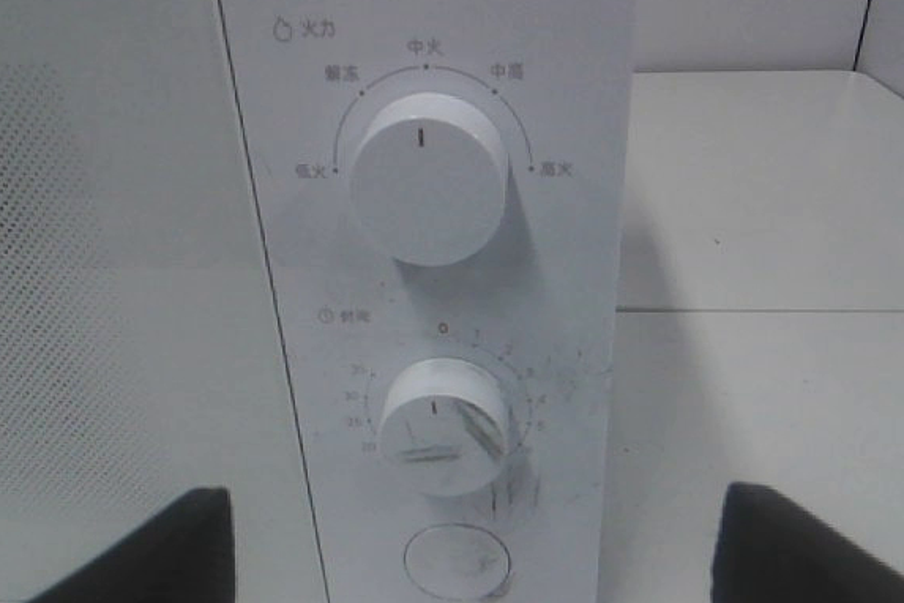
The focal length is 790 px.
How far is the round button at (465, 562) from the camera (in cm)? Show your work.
Physical size ≈ 3.5 cm
Opposite edges: (404, 562), (508, 562)
Size in pixels = 508 - 404 = 104 px
Distance from the camera = focal length * physical size / size in pixels = 790 * 3.5 / 104 = 26.6 cm
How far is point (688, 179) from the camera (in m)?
0.69
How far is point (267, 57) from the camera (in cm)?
18.2
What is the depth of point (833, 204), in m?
0.63
